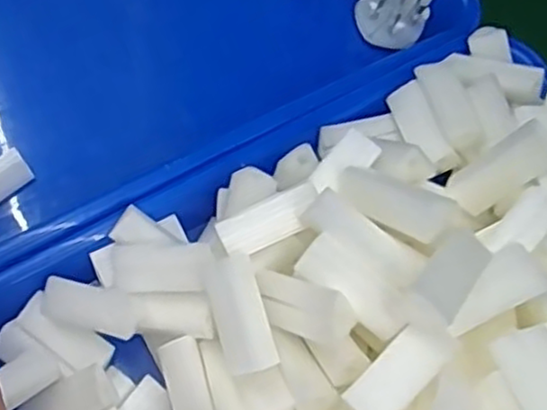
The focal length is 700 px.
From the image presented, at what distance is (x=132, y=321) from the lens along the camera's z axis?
30.1 centimetres

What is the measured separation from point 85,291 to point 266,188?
92 millimetres

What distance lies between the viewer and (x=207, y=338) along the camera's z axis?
314mm

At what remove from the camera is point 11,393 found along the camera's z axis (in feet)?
0.946

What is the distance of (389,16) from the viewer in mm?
406

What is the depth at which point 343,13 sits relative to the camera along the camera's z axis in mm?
420

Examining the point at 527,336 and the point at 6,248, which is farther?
the point at 6,248

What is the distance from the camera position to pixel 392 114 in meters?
0.369

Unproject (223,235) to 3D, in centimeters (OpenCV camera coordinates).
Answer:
(-2.2, 1.3, 29.8)

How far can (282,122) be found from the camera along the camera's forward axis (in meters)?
0.358

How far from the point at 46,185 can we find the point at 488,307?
0.699ft

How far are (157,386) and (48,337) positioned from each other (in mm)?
54

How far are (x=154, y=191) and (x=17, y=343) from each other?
3.72 inches

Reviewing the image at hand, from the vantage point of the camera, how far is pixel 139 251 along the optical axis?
0.307 meters

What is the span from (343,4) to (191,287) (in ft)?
0.686

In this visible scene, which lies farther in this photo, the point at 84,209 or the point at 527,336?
the point at 84,209

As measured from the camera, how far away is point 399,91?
0.366 meters

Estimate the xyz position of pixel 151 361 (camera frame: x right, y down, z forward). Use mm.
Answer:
(-56, 71, 318)

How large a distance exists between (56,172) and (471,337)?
211 mm

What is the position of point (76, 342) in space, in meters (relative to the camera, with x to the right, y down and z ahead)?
(-0.090, 0.062, 0.312)
